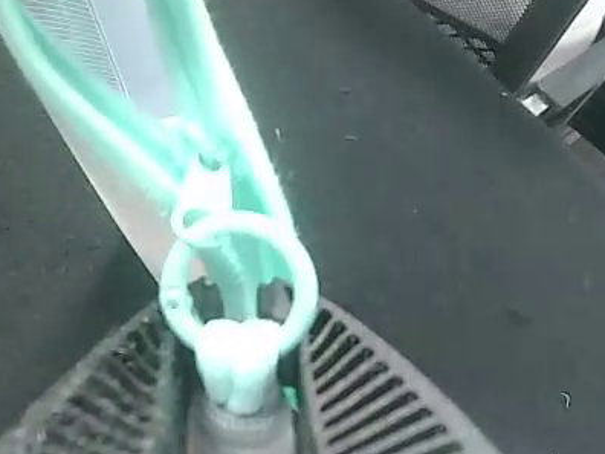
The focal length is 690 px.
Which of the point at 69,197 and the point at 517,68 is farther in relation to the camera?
the point at 517,68

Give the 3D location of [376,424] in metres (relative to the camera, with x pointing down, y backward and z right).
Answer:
(0.027, -0.095, 0.010)

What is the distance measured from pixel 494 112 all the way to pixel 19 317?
33.6 centimetres

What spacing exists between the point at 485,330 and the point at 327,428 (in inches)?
11.64

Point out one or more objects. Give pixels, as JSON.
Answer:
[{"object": "slider", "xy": [207, 175]}]

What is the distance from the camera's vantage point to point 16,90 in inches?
14.45

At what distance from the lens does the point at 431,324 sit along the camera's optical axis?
1.199 ft

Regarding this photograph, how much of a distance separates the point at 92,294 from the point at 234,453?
0.721 ft

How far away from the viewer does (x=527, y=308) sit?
1.290ft

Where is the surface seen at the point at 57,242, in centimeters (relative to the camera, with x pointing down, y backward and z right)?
(0.7, -32.5, -11.5)

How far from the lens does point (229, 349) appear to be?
0.110m

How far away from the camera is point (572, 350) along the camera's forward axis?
38.6 cm

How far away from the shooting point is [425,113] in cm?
45.9

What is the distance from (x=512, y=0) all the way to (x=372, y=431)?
0.624 m

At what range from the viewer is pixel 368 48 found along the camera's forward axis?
479 mm

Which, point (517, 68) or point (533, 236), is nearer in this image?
point (533, 236)

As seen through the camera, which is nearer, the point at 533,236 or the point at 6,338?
the point at 6,338

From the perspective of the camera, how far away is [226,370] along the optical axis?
0.109 m
